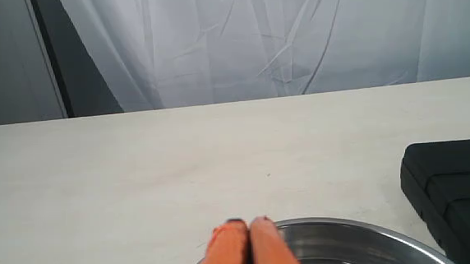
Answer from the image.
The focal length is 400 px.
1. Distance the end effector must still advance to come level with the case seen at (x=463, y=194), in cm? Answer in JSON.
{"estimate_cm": 15}
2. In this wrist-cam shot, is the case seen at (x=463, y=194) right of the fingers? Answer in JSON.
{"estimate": true}
